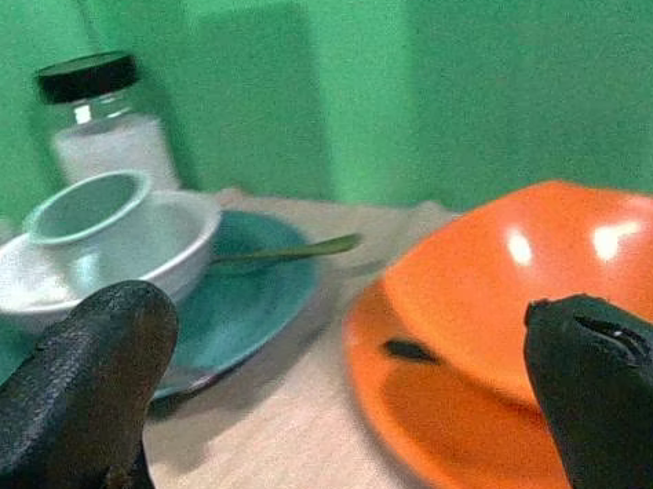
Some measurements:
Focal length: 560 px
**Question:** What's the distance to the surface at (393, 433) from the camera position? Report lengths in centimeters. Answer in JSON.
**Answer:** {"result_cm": 24.6}

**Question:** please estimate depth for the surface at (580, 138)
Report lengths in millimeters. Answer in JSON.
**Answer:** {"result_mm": 391}

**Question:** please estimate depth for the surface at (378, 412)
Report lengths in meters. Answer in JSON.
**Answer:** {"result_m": 0.258}

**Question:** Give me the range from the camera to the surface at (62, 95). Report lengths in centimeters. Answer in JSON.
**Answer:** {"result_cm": 47.9}

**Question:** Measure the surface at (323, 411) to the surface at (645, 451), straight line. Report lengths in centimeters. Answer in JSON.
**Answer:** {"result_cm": 23.0}

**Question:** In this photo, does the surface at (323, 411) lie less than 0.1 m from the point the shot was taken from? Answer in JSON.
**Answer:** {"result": false}

